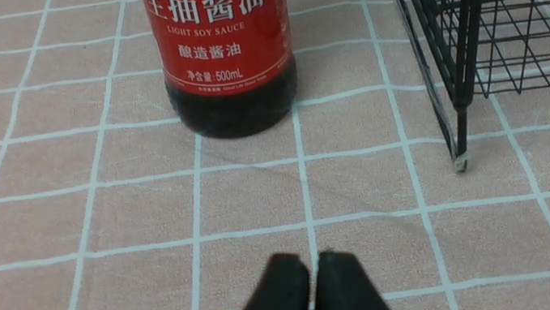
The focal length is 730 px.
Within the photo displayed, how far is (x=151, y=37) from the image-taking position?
41.7 cm

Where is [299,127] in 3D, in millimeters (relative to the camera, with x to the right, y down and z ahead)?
(12, -13, 349)

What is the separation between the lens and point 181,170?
336mm

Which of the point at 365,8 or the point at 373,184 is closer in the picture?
the point at 373,184

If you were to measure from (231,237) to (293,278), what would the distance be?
8.01 inches

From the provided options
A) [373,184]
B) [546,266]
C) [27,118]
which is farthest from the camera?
[27,118]

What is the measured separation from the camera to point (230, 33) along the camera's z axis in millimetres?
300

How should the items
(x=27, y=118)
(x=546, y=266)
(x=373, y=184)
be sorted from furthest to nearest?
1. (x=27, y=118)
2. (x=373, y=184)
3. (x=546, y=266)

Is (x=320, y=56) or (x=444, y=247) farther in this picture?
(x=320, y=56)

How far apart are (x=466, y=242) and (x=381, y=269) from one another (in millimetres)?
36

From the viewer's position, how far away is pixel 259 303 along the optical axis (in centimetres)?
9.7

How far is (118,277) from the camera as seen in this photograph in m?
0.297

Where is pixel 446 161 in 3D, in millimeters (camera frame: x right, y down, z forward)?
(76, 3, 322)

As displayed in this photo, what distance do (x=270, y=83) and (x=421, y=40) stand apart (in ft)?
0.331

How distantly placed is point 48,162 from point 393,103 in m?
0.167

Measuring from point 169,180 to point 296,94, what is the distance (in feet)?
0.259

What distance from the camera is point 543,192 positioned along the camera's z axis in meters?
0.303

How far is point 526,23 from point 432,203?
0.448 ft

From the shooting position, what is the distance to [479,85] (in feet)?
1.164

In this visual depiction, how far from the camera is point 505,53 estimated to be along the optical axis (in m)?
0.370

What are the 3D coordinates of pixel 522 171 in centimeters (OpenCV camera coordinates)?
(10.6, 0.7, 31.3)

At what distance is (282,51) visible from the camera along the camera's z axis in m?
0.327

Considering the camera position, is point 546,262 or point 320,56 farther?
point 320,56
